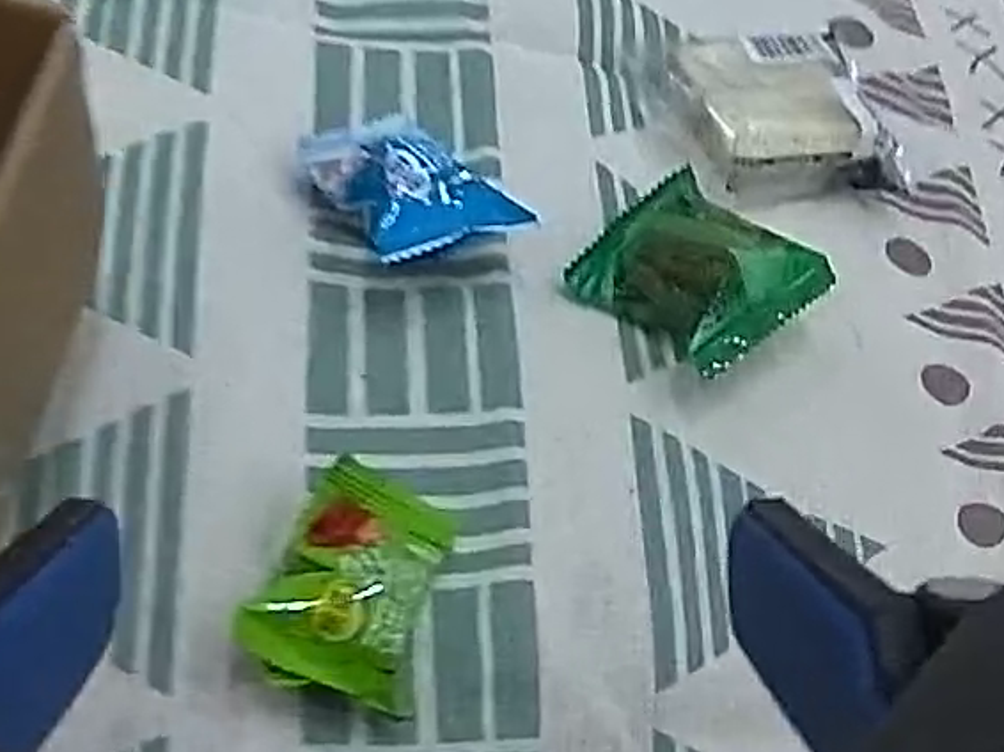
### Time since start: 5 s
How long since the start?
It has been 5 seconds since the start.

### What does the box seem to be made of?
It seems to be made of cardboard.

### gripper aperture needed for the dark green packet at pixel [696, 272] (cm)?
5.6 centimetres wide.

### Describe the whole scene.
Several small wrapped packets lie on a pale cloth printed with stripes, triangles and dots. One is blue, one dark green, one light green, and one is clear with a pale block inside. Part of a brown box shows at the left, and two blue-and-black gripper jaws reach in from the lower edges.

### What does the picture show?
It shows a gripper over a patterned cloth with a few small wrapped packets on it and a brown box to the left.

